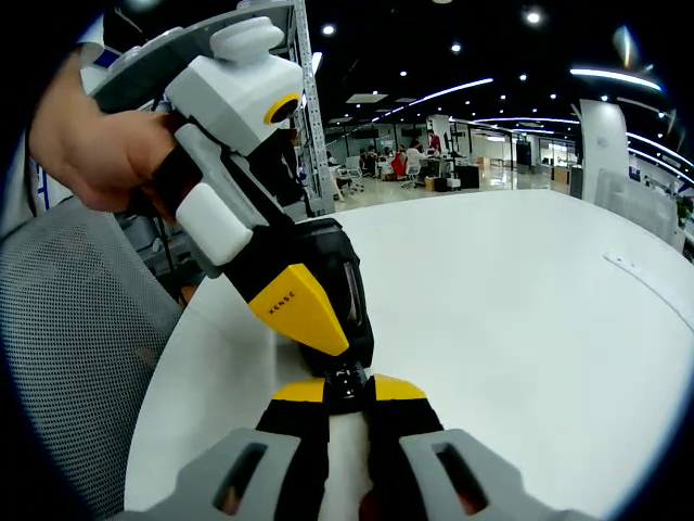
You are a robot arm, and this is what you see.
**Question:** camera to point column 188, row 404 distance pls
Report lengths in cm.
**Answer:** Maybe 11.0 cm.

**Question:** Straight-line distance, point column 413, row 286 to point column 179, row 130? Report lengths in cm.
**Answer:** The distance is about 21.2 cm.

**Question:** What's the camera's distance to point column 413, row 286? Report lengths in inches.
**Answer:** About 8.4 in.

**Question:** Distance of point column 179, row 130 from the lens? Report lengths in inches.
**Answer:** Roughly 2.4 in.

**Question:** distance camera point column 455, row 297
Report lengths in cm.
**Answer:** About 18.6 cm.

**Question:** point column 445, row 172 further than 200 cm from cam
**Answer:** yes

